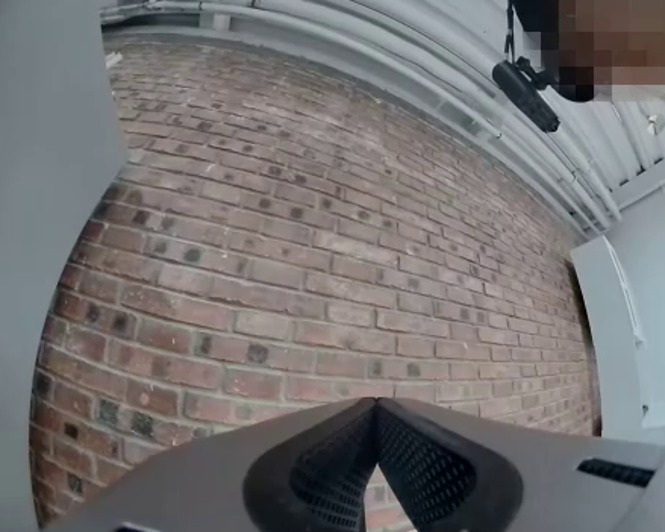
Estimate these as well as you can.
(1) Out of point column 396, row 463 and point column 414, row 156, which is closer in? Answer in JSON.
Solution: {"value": "point column 396, row 463"}
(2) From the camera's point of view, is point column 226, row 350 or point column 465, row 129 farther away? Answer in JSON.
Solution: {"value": "point column 465, row 129"}
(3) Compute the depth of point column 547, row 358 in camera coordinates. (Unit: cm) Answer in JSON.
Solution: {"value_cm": 66.0}
